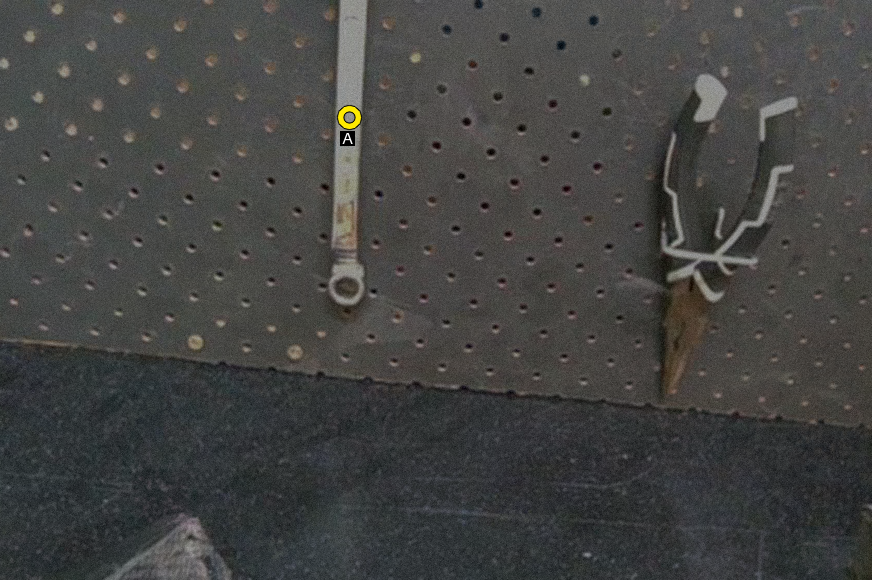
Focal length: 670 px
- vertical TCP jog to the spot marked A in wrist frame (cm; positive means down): -1.2
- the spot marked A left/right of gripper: left
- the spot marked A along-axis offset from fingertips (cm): 24.4
